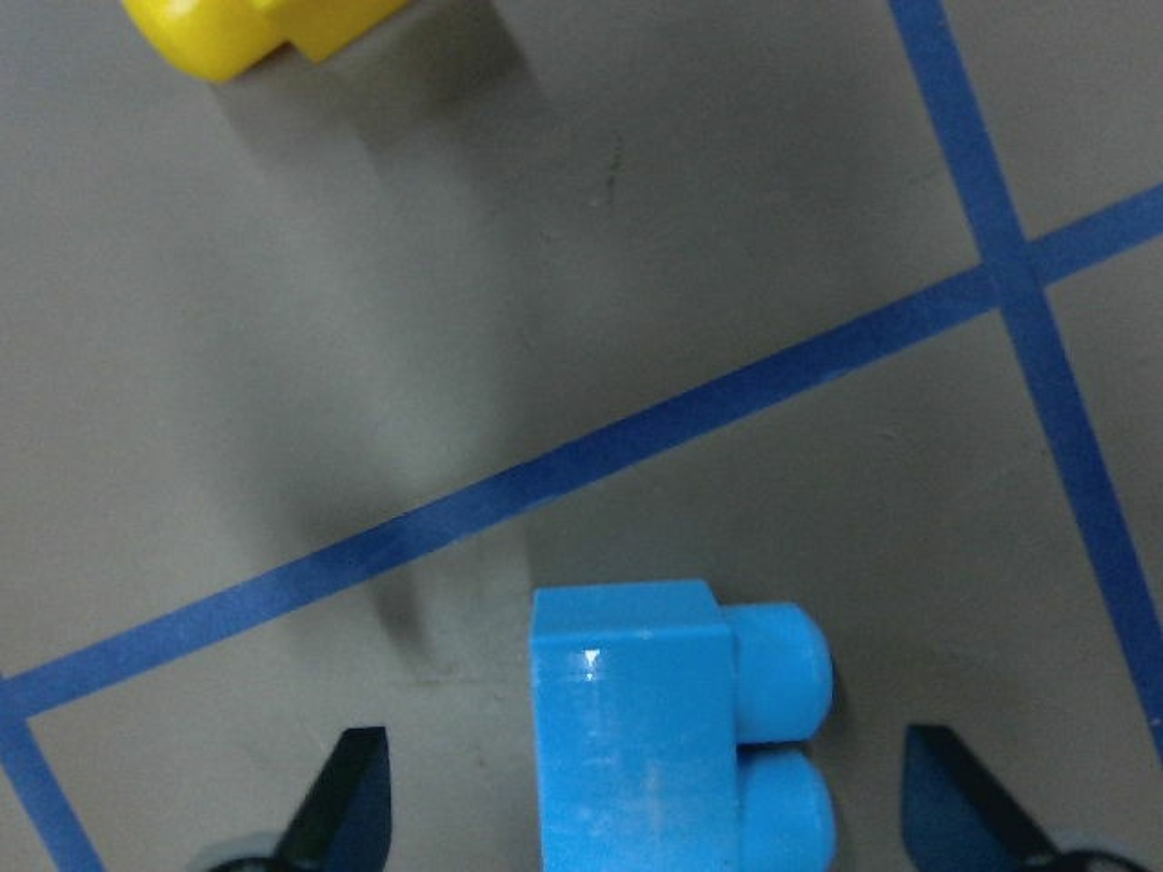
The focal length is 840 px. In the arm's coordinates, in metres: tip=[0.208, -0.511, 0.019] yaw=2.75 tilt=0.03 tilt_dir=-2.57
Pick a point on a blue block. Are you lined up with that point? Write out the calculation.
Blue block: pixel (660, 682)
Where the gripper would land: (651, 741)
Offset right in the picture ≈ 0.001 m
Offset up in the picture ≈ 0.013 m
Picture right, in the arm's axes = (cos(yaw), sin(yaw)) = (cos(2.75), sin(2.75)) = (-0.924, 0.382)
Picture up, in the arm's axes = (-sin(yaw), cos(yaw)) = (-0.382, -0.924)
Move = offset right * picture right + offset up * picture up = 0.001 * (-0.924, 0.382) + 0.013 * (-0.382, -0.924) = (-0.006, -0.012) m
Goal = tip + move = (0.208, -0.511) + (-0.006, -0.012) = (0.202, -0.523) m
Length of the move = sqrt((-0.006)^2 + (-0.012)^2) = 0.013 m
Lined up (within 0.02 m)? 0.013 < 0.02, so yes
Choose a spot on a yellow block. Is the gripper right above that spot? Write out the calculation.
Yellow block: pixel (211, 37)
Where the gripper would land: (651, 741)
Offset right in the picture ≈ -0.077 m
Offset up in the picture ≈ 0.131 m
Picture right, in the arm's axes = (cos(yaw), sin(yaw)) = (cos(2.75), sin(2.75)) = (-0.924, 0.382)
Picture up, in the arm's axes = (-sin(yaw), cos(yaw)) = (-0.382, -0.924)
Move = offset right * picture right + offset up * picture up = -0.077 * (-0.924, 0.382) + 0.131 * (-0.382, -0.924) = (0.021, -0.150) m
Goal = tip + move = (0.208, -0.511) + (0.021, -0.150) = (0.229, -0.661) m
Length of the move = sqrt(0.021^2 + (-0.150)^2) = 0.151 m
Lined up (within 0.02 m)? 0.151 >= 0.02, so no
